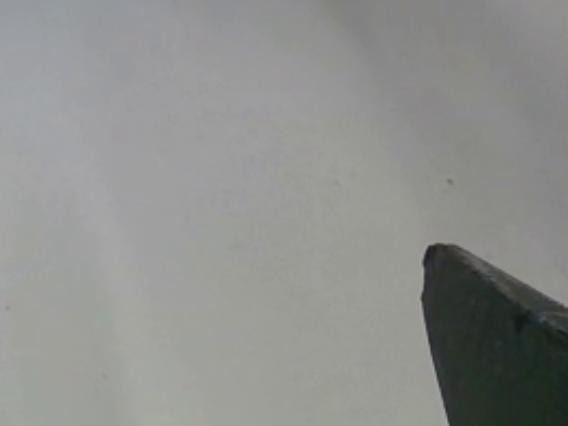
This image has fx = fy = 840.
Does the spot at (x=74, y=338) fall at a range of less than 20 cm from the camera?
no
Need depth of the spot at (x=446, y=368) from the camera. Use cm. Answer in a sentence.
In camera coordinates, the spot at (x=446, y=368) has a depth of 14.2 cm.
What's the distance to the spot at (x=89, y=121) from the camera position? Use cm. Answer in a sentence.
The range from the camera to the spot at (x=89, y=121) is 44.1 cm.
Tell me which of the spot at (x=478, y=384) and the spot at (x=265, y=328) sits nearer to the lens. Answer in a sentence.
Of the spot at (x=478, y=384) and the spot at (x=265, y=328), the camera is closer to the spot at (x=478, y=384).
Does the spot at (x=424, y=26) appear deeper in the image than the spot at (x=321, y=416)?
yes
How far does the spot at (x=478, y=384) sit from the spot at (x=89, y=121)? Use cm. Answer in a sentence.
distance from the spot at (x=89, y=121) to the spot at (x=478, y=384) is roughly 34.9 cm
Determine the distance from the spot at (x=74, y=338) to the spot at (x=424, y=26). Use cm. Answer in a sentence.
Taking depth into account, the spot at (x=74, y=338) and the spot at (x=424, y=26) are 29.4 cm apart.
